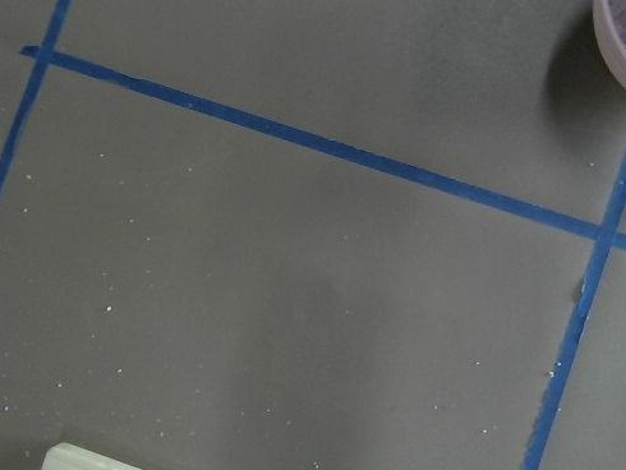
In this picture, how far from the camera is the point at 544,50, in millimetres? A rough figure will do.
382
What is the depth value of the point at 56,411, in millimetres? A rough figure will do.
412
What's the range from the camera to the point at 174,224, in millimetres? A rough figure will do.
410
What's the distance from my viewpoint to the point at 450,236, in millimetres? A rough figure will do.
382
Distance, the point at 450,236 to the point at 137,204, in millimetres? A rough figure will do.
214
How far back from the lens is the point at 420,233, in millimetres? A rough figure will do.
385
